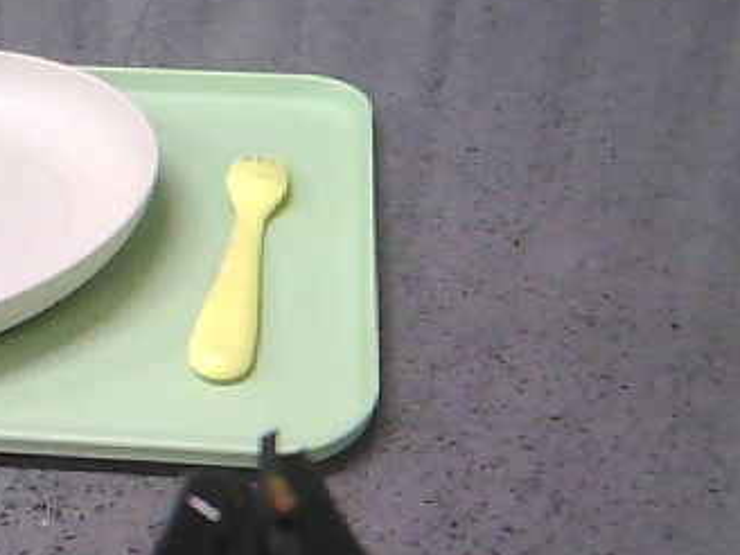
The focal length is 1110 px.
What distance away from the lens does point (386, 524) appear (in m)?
0.327

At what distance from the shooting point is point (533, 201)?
0.484m

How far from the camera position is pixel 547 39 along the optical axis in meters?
0.634

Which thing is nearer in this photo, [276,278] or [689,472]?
[689,472]

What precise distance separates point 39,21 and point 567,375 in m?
0.398

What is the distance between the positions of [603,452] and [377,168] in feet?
0.617

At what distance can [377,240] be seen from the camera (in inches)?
17.77

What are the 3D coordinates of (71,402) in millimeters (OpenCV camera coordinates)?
(-97, 41, 355)

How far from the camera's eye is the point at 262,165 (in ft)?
1.553

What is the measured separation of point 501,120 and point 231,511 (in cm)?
46.2

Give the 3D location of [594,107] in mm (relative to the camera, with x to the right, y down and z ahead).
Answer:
(109, -84, 565)

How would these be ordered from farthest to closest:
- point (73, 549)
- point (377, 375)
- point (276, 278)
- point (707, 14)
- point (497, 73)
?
1. point (707, 14)
2. point (497, 73)
3. point (276, 278)
4. point (377, 375)
5. point (73, 549)

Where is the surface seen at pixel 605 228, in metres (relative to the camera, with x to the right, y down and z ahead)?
(0.095, -0.020, 0.468)

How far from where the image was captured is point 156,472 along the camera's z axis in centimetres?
33.7

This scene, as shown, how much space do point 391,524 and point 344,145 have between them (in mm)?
227

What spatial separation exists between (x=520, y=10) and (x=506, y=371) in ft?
1.121

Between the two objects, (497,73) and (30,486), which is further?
(497,73)

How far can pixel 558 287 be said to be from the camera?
1.417ft

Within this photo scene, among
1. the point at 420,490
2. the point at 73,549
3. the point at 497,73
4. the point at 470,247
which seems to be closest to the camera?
the point at 73,549

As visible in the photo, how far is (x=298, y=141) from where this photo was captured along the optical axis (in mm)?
513

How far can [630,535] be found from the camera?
0.331m

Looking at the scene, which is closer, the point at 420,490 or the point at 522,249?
the point at 420,490

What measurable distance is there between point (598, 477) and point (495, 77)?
289mm
